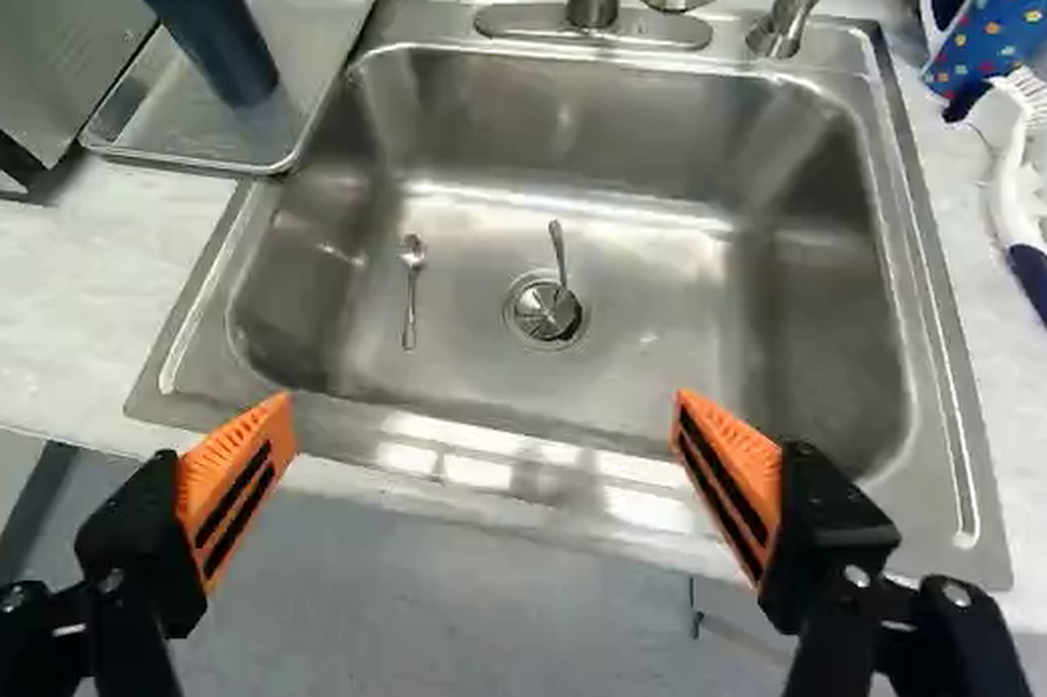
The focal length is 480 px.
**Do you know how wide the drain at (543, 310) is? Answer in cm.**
approximately 11 centimeters

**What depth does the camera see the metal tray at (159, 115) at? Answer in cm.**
approximately 51 centimeters

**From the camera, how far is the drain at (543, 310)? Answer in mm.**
approximately 628 millimeters

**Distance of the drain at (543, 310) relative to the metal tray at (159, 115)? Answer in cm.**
approximately 49 centimeters

